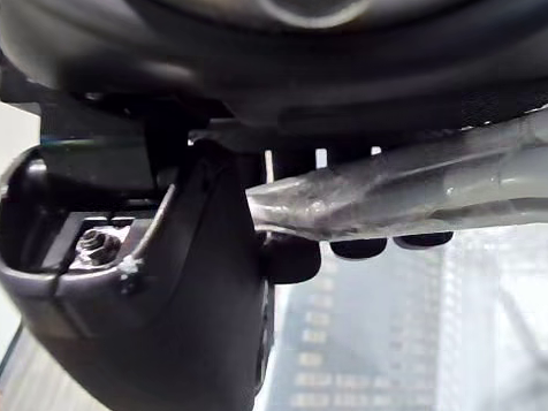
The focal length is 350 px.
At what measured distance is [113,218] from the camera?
6.3cm

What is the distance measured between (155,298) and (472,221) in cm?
6.2

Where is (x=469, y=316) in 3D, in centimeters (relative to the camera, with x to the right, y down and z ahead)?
(17.6, 10.0, 31.3)

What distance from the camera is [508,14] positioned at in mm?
43

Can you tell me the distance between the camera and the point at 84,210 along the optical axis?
65 mm

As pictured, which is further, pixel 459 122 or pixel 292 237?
pixel 292 237

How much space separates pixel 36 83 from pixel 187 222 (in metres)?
0.036

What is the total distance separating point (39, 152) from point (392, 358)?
303 mm

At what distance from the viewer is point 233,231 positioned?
74mm

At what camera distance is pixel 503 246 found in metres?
0.319

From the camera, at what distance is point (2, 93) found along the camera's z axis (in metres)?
0.061

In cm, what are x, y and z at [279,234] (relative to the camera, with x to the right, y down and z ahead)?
(0.1, 0.8, 9.7)

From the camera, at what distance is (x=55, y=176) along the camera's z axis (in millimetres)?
62

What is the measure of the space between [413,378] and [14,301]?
316mm

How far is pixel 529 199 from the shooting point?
6.3 cm

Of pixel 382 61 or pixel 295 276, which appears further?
pixel 295 276

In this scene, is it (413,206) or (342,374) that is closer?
(413,206)

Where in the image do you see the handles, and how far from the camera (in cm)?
(463, 184), 6.7 cm
